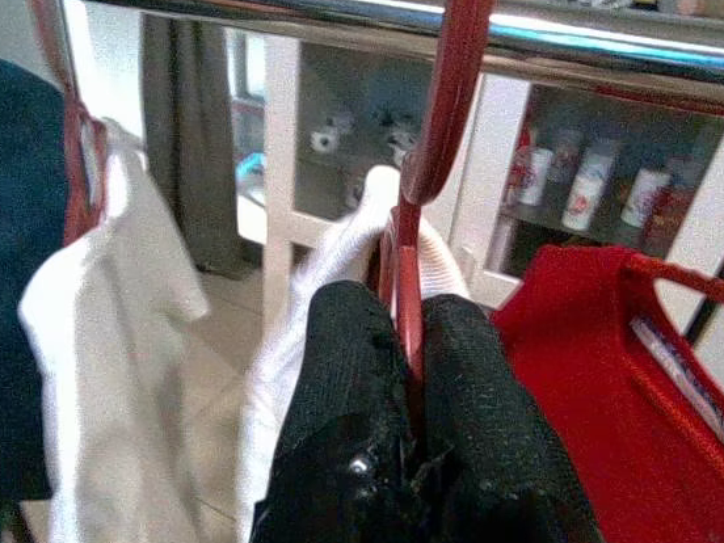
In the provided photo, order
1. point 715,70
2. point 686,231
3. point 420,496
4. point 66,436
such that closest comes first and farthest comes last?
1. point 420,496
2. point 715,70
3. point 66,436
4. point 686,231

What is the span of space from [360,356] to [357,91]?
2.911 feet

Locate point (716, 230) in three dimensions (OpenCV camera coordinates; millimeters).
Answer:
(486, -57, 721)

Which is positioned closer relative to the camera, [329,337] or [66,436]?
[329,337]

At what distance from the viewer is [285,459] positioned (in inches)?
2.45

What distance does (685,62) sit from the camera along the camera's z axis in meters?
0.128

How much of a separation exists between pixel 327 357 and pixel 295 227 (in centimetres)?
96.7

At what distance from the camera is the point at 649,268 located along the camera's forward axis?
0.733 ft

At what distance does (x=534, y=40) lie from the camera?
0.456 feet

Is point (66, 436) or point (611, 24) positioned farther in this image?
point (66, 436)

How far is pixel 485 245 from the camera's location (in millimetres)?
875

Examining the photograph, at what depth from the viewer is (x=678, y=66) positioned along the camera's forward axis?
0.423 ft

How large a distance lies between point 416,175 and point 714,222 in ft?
2.635

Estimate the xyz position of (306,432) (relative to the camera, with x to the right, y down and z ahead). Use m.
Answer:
(-0.007, 0.019, 0.063)

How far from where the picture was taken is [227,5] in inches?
7.03

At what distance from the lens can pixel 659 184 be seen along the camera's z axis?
0.753 meters

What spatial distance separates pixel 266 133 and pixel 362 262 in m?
0.888

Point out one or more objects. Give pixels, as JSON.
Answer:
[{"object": "red hanger", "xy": [443, 99]}]
